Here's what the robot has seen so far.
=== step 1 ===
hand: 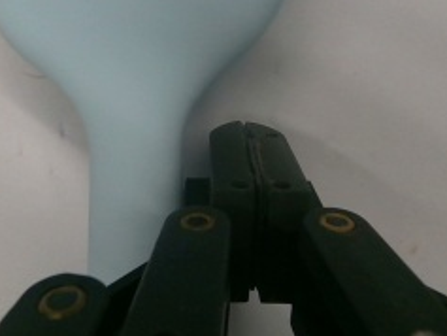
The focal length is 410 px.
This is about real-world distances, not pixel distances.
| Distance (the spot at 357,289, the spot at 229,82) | 7 cm |
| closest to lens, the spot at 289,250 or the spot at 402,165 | The spot at 289,250 |
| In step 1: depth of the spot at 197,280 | 6 cm |
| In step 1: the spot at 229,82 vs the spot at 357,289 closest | The spot at 357,289 |
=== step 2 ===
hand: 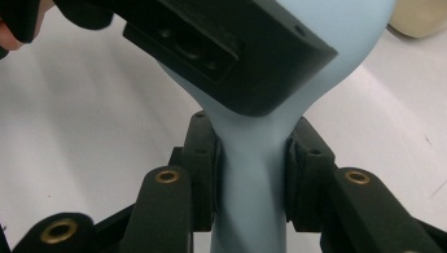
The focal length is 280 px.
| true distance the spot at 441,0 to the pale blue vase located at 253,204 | 21 cm |
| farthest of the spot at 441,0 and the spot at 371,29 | The spot at 441,0 |
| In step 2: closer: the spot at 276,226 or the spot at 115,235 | The spot at 115,235 |
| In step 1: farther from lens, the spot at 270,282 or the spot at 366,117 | The spot at 366,117 |
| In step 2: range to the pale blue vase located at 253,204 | 9 cm |
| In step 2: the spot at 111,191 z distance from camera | 16 cm |
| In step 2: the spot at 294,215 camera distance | 8 cm |
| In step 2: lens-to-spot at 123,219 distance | 7 cm |
